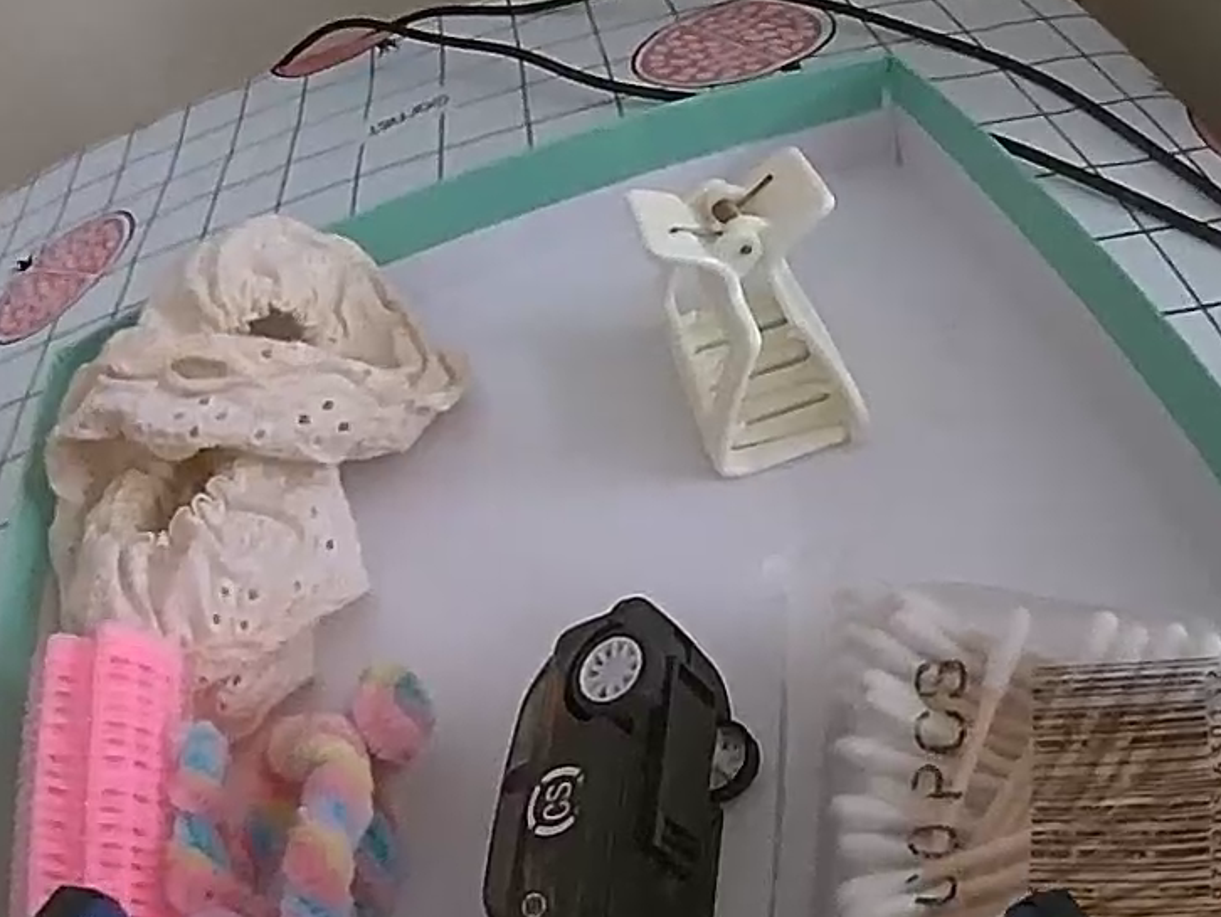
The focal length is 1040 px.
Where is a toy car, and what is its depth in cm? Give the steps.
Pixel: (633, 754)
Edge pixels: (489, 854), (717, 877)
Apparent span = √((717 - 489)² + (877 - 854)²) = 229 px
Actual span ≈ 3.1 cm
Depth = focal length × actual span / apparent span = 1040 × 3.1 / 229 = 14.1 cm
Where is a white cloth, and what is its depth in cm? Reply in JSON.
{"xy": [194, 458], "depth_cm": 19.4}
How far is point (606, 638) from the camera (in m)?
0.142
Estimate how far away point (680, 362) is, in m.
0.205
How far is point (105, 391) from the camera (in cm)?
18.6
